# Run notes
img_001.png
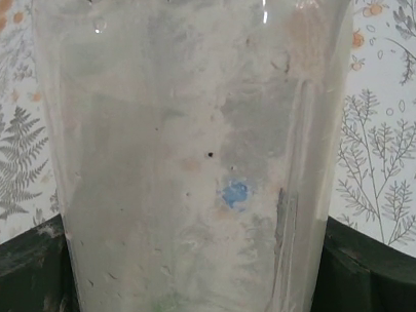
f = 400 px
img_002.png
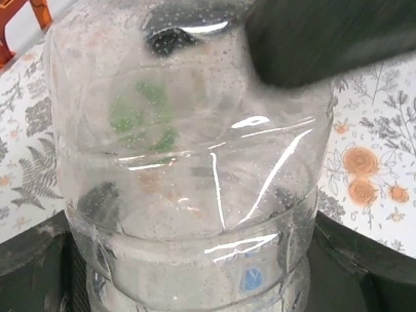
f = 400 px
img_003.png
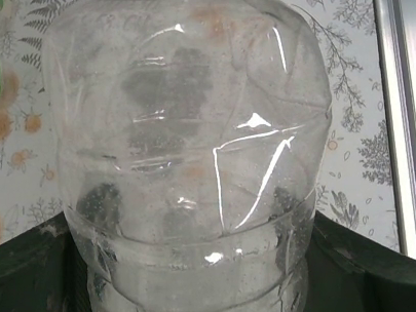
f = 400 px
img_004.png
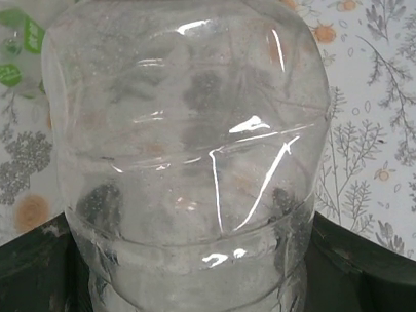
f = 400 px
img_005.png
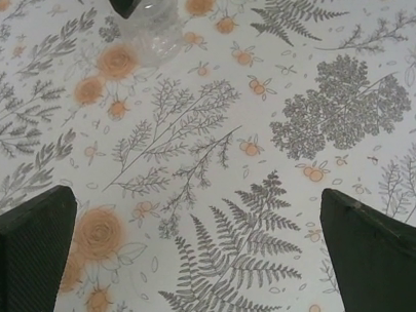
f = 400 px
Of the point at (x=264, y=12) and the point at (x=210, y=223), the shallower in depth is the point at (x=210, y=223).
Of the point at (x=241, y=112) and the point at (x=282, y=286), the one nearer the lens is the point at (x=282, y=286).
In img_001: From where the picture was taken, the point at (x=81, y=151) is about 7 cm away.
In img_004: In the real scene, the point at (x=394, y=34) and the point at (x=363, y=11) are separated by 4 cm, point to point.
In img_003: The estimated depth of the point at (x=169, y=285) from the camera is 7 cm.
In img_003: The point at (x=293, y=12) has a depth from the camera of 37 cm.
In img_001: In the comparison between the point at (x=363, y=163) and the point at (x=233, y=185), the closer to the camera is the point at (x=233, y=185).
